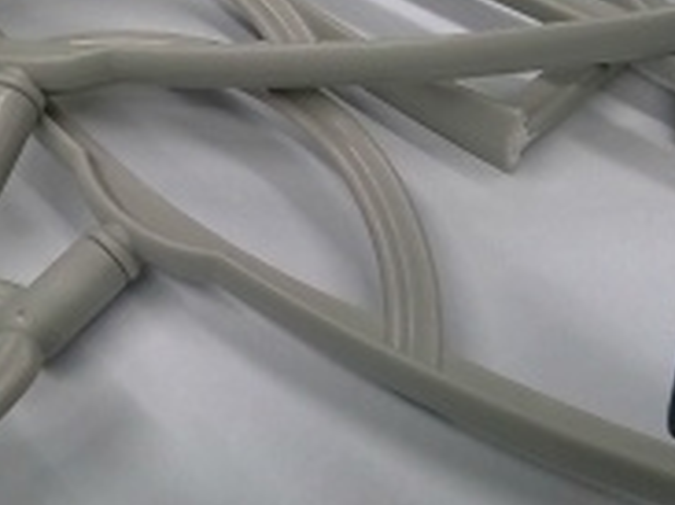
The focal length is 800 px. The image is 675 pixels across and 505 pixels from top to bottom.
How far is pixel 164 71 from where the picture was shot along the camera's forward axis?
0.169m

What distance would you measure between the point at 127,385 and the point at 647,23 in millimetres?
128

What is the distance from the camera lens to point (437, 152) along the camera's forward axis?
18.5 cm

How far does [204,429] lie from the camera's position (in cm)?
14.6

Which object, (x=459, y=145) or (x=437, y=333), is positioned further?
(x=459, y=145)

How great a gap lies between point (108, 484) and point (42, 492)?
12 millimetres

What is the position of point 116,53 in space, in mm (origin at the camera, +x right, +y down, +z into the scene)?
(-48, -43, 166)

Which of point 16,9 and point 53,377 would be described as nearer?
point 53,377

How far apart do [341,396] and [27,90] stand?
0.298 feet

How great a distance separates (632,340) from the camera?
0.530 feet

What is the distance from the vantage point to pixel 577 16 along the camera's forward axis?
0.194 metres

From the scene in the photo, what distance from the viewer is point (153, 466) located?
0.142 m

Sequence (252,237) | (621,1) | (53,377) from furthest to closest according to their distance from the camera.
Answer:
(621,1) > (252,237) > (53,377)

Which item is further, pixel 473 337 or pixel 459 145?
pixel 459 145

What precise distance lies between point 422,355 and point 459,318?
0.049ft

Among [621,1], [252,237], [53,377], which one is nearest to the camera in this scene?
[53,377]

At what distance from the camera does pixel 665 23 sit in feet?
0.571

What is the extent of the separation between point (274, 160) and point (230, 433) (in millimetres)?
64

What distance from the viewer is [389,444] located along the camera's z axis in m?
0.148

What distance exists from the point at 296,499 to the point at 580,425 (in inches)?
1.99

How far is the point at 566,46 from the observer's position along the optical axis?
0.176 metres

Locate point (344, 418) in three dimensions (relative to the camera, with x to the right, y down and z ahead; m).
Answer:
(0.001, 0.030, 0.150)

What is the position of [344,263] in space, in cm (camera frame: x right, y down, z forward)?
(0.1, 0.2, 16.7)
